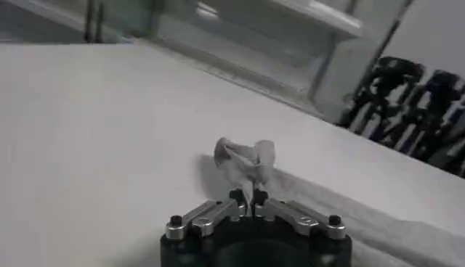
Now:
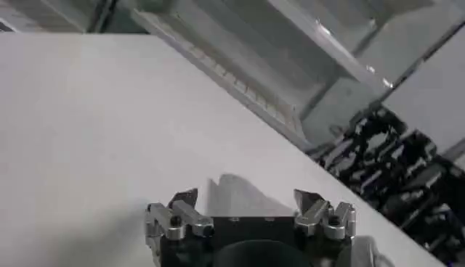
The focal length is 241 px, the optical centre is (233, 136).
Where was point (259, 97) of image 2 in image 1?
[261, 86]
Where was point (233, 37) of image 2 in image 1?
[221, 38]
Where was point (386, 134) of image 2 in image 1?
[404, 85]
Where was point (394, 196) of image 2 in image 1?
[439, 153]
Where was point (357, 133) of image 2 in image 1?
[373, 93]
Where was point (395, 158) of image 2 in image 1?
[424, 108]
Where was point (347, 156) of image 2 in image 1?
[371, 118]
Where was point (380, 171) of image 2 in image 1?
[412, 125]
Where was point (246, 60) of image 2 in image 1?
[240, 57]
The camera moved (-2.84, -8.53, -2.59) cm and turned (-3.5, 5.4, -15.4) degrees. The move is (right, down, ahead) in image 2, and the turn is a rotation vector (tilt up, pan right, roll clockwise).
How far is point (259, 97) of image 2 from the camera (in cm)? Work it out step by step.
Same point in image 1: (261, 86)
Lens distortion: small
Without the rotation = (261, 86) rotated by (3.5, -5.4, 15.4) degrees = (253, 77)
Parallax in y = 77 − 97 = -20 px
Pixels from centre = 77 − 136 = -59 px
Depth = (focal length × move down − pixels from centre × move ahead) ÷ parallax = (241 × (-8.53) − (-59) × (-2.59)) ÷ (-20) = (-2055.73 − 152.81) ÷ (-20) = -2208.54 ÷ (-20) = 110.4 cm
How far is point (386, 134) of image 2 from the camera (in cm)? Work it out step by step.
Same point in image 1: (404, 85)
Lens distortion: small
Without the rotation = (404, 85) rotated by (3.5, -5.4, 15.4) degrees = (382, 115)
Parallax in y = 115 − 134 = -19 px
Pixels from centre = 115 − 136 = -21 px
Depth = (focal length × move down − pixels from centre × move ahead) ÷ parallax = (241 × (-8.53) − (-21) × (-2.59)) ÷ (-19) = (-2055.73 − 54.39) ÷ (-19) = -2110.12 ÷ (-19) = 111.1 cm
